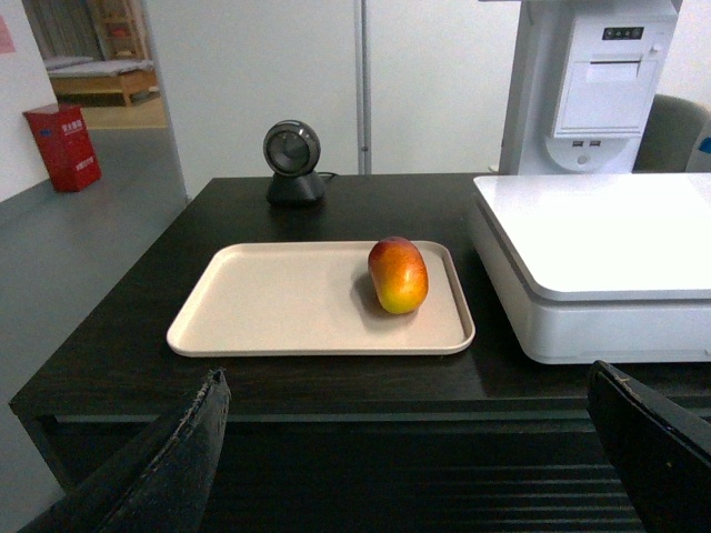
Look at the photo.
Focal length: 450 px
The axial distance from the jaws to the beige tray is 13.2 inches.
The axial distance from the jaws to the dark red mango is 12.5 inches.
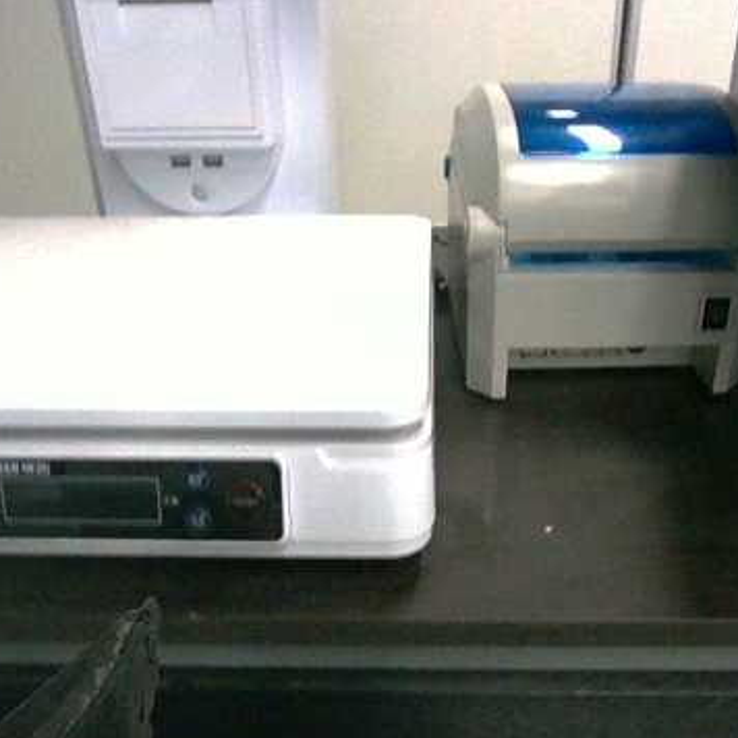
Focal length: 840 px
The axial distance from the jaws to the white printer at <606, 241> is 15.7 inches.
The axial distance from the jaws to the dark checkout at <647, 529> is 10.4 inches.
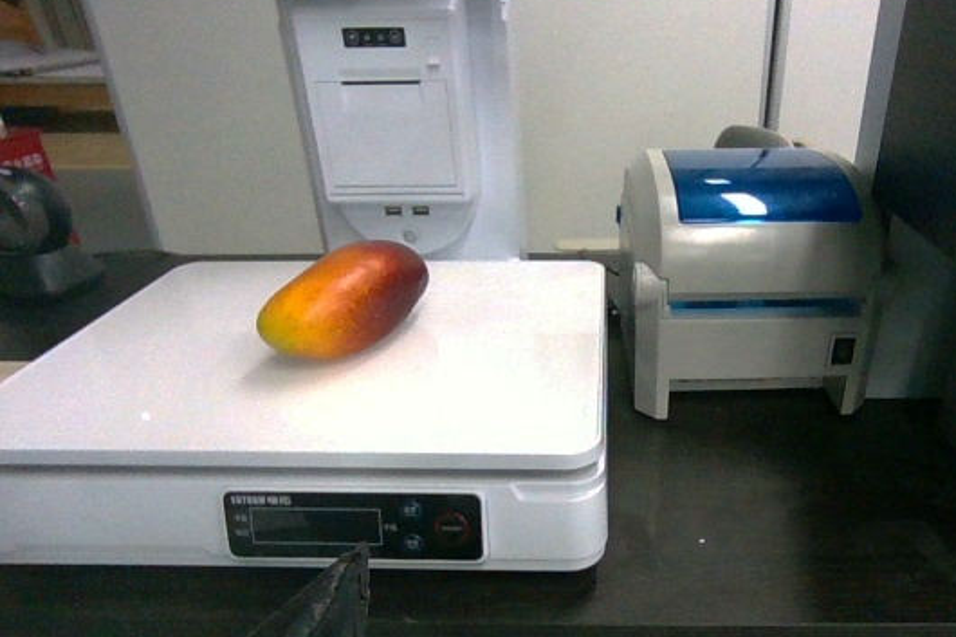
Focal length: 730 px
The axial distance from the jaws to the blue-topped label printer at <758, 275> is 15.7 inches.
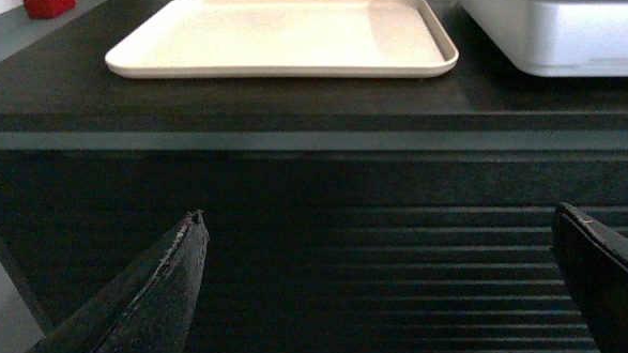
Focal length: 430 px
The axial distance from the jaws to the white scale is 8.7 inches.
